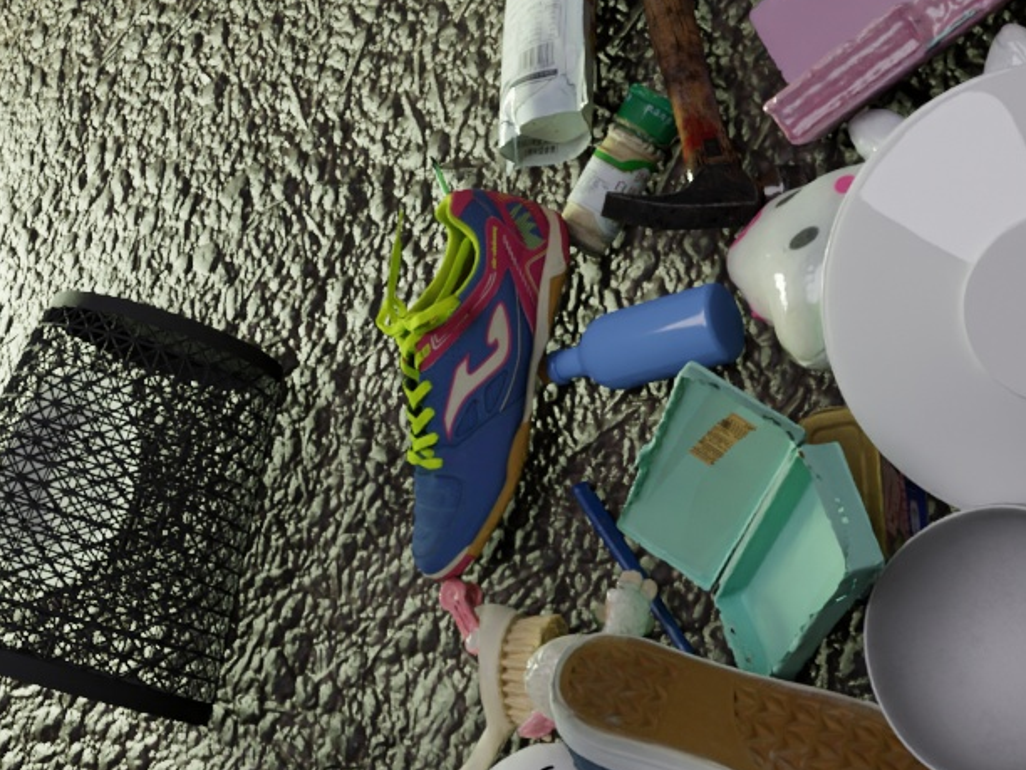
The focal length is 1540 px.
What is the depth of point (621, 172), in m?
0.944
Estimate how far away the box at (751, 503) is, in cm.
77.8
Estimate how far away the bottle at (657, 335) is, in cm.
91.9
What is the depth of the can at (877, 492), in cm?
80.5
